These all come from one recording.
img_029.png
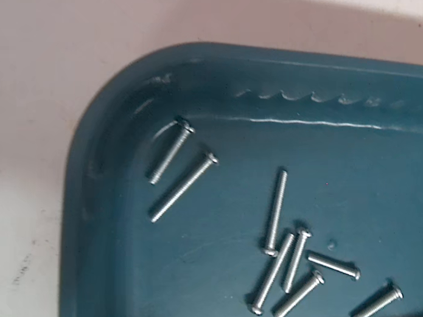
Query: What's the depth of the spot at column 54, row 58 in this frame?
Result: 21.8cm.
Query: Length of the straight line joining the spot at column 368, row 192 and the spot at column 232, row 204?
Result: 8.0cm.
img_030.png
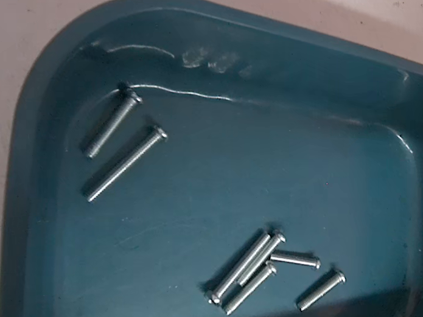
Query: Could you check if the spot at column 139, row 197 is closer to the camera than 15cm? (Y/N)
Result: N.
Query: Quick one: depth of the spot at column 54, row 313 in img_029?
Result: 21.3cm.
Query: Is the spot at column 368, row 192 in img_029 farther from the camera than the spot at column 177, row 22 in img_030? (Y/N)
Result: Y.
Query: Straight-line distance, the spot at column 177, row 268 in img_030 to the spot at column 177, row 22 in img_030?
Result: 10.9cm.
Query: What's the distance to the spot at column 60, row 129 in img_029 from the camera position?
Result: 21.7cm.
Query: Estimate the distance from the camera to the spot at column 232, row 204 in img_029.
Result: 22.0cm.
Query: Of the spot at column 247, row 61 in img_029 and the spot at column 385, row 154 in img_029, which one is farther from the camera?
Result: The spot at column 385, row 154 in img_029.
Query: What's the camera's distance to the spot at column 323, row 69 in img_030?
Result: 18.8cm.
